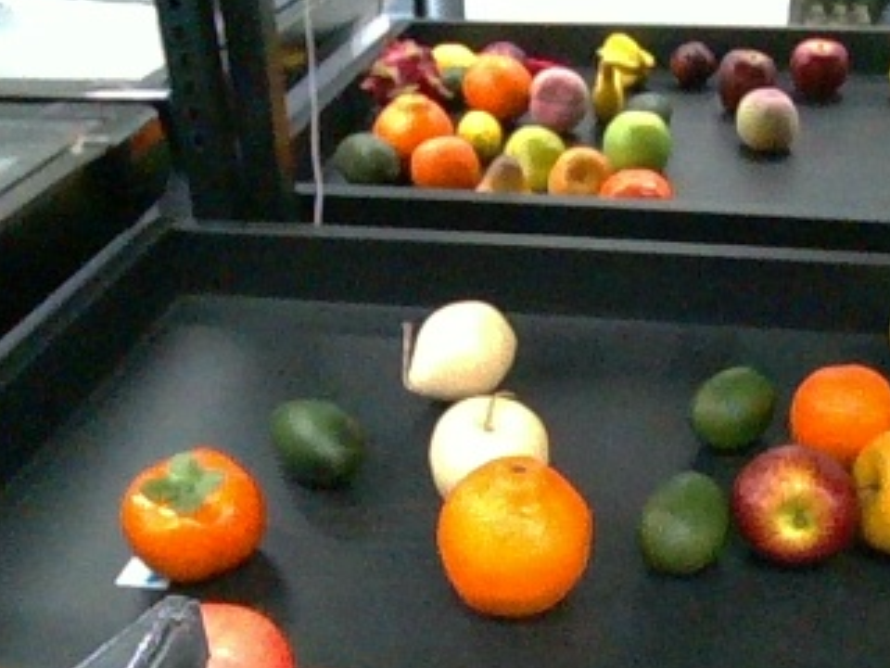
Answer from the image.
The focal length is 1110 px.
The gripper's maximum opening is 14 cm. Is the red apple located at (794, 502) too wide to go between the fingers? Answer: No
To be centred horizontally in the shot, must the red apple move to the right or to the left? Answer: left
